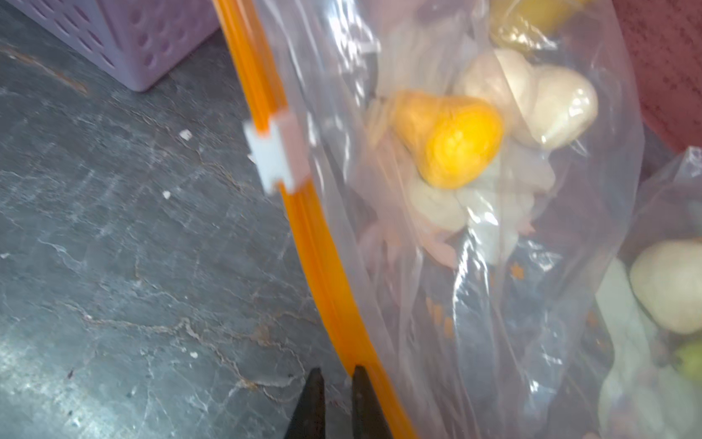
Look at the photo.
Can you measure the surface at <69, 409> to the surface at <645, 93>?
About 28.9 inches, straight-line.

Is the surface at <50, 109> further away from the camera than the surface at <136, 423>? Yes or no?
Yes

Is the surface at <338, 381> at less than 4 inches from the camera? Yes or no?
No

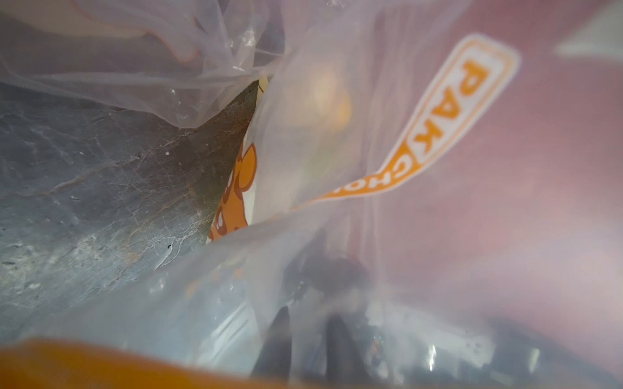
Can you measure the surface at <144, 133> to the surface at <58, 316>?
About 5.3 inches, straight-line.

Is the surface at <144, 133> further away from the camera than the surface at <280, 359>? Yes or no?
Yes

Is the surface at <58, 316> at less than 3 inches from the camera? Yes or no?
No

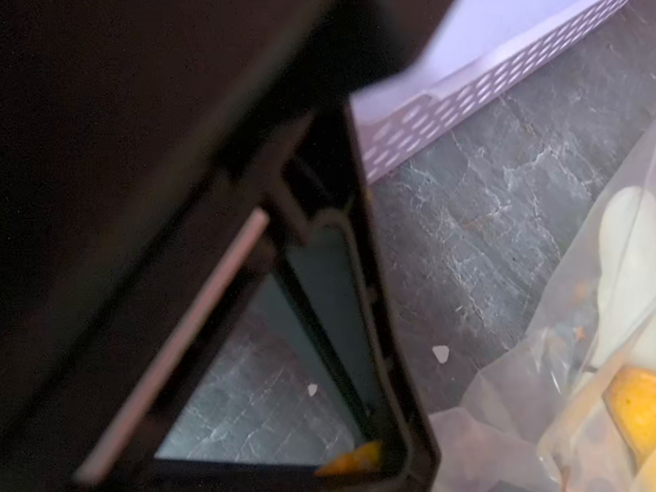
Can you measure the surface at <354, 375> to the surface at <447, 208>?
About 6.8 inches, straight-line.

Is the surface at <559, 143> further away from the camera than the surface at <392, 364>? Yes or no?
Yes

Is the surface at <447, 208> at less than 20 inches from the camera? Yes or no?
Yes

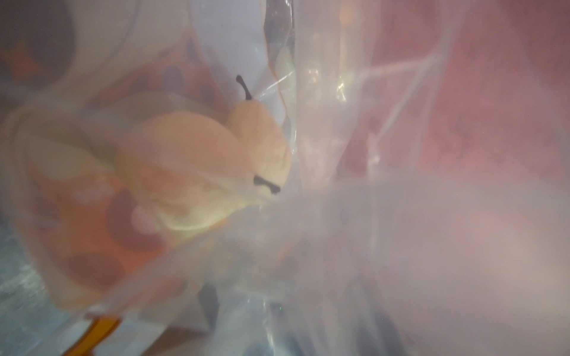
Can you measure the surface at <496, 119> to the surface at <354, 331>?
About 19.5 inches, straight-line.

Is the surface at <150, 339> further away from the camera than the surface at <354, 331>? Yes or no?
No

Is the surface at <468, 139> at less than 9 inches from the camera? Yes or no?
No

